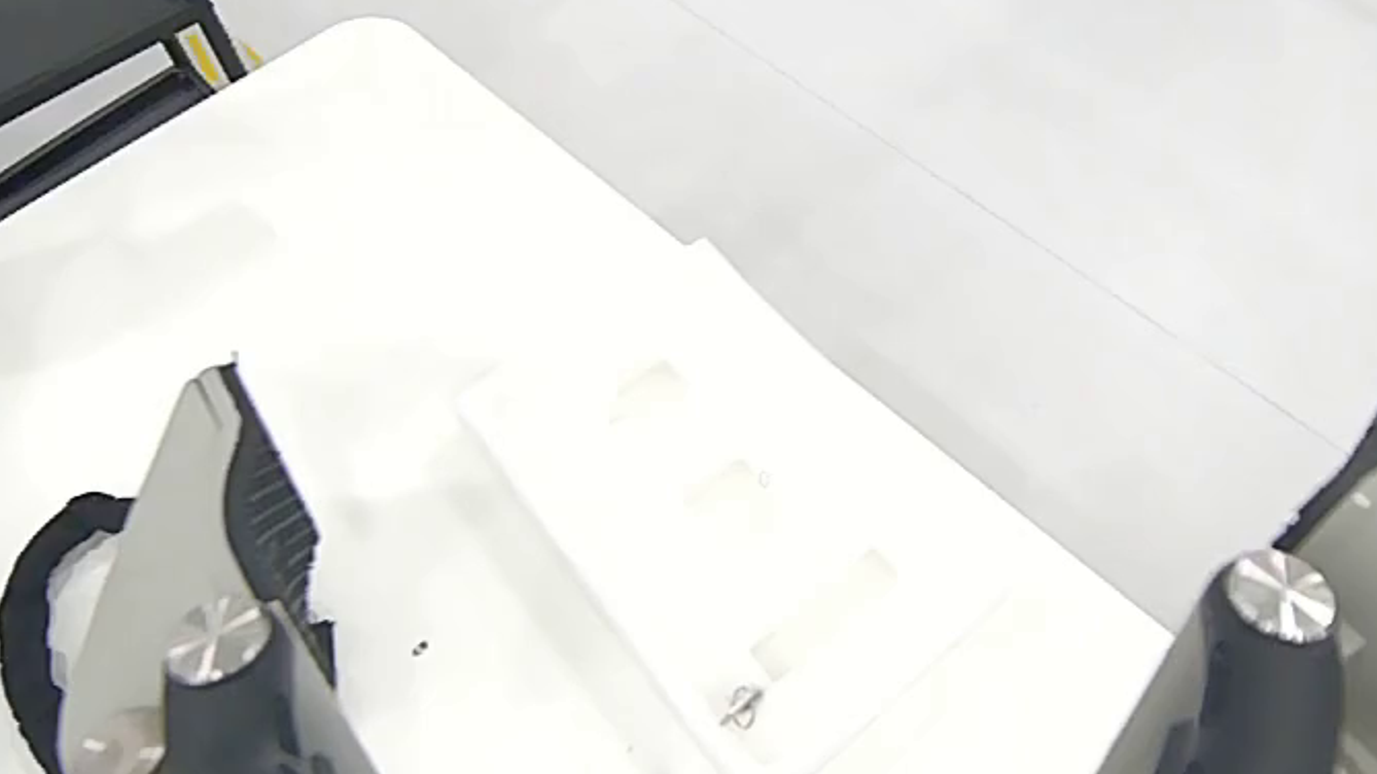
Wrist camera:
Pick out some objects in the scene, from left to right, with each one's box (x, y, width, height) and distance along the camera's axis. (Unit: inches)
small metal part: [165, 595, 105, 90], 3.4 in
small metal part: [1225, 550, 111, 94], 3.2 in

